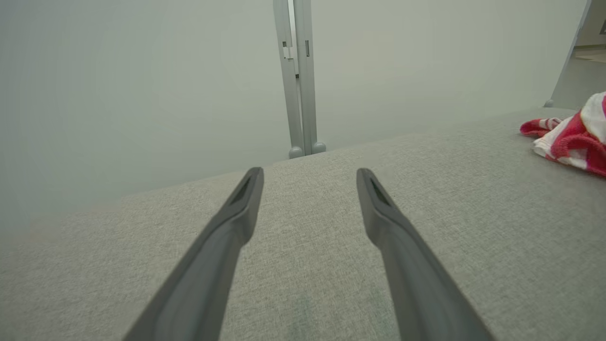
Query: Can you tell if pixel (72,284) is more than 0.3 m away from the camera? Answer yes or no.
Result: no
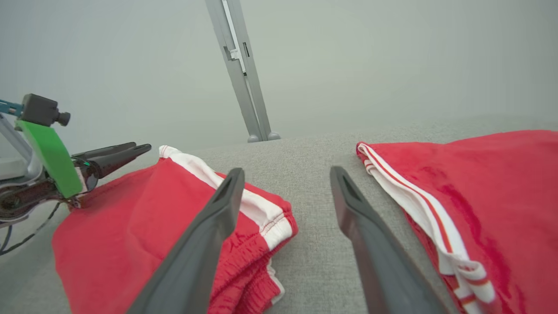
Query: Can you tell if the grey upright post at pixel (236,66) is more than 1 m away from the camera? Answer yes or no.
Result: no
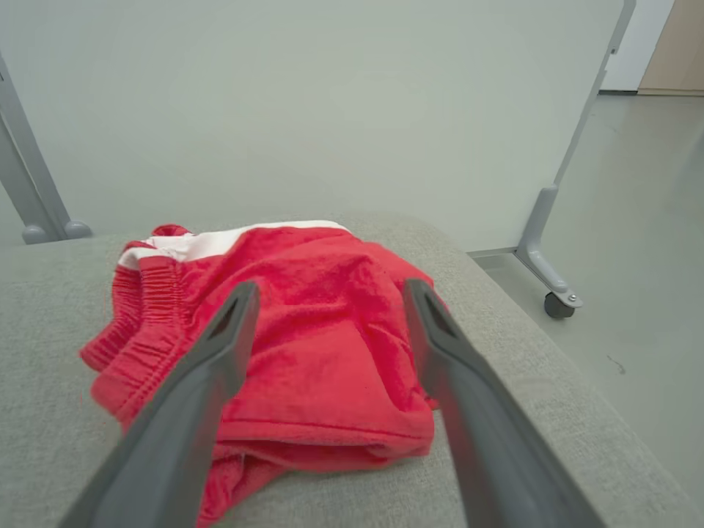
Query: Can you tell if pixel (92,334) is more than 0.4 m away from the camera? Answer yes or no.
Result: no
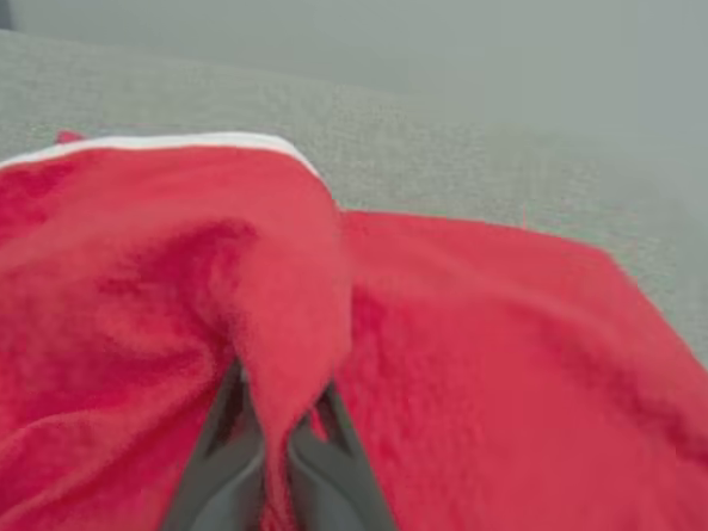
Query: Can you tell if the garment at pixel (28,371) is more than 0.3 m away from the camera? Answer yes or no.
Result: no
